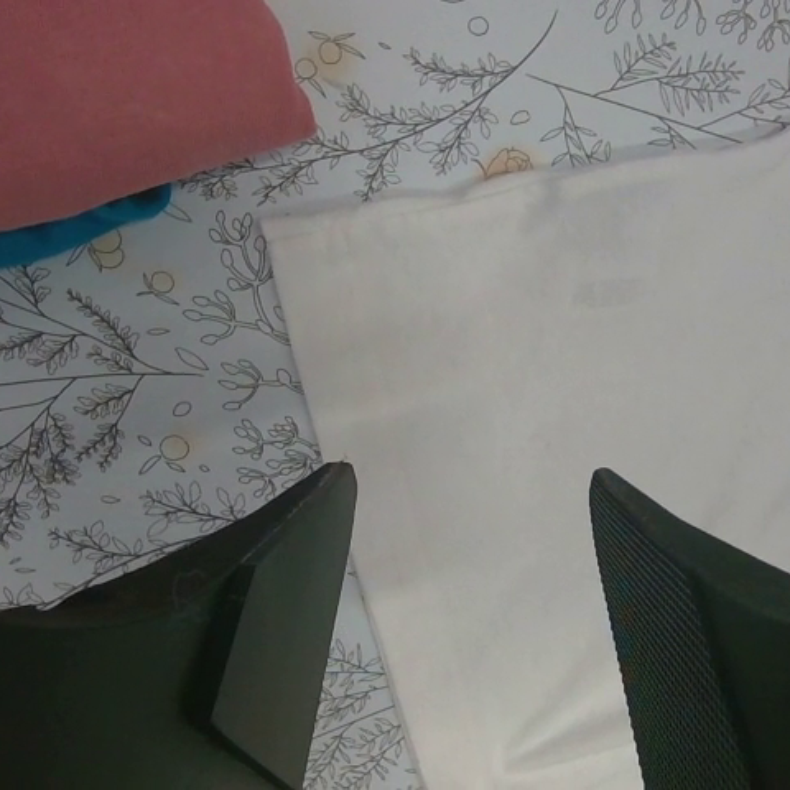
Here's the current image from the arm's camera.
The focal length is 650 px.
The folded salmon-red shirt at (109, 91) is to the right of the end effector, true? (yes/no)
No.
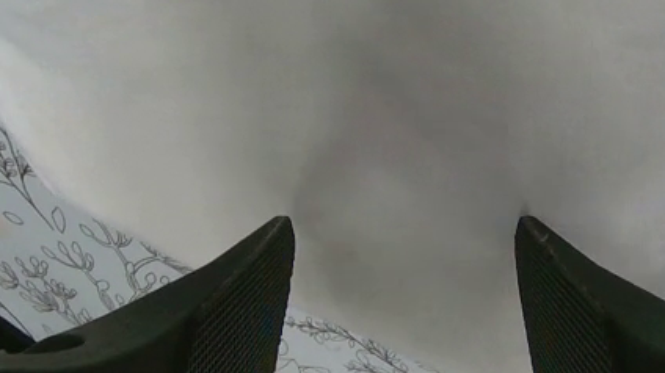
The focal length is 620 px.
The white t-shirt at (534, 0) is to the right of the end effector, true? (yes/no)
Yes.
